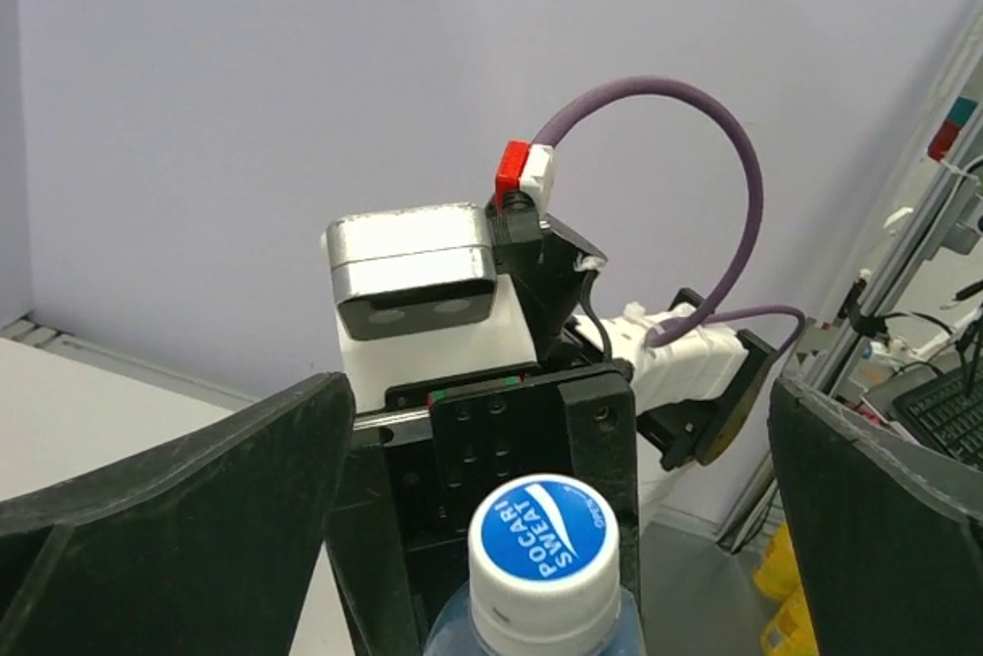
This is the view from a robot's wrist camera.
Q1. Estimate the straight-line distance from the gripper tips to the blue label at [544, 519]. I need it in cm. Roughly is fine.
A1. roughly 3 centimetres

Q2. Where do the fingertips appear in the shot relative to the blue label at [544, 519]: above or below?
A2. above

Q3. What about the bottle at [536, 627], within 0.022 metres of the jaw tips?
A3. no

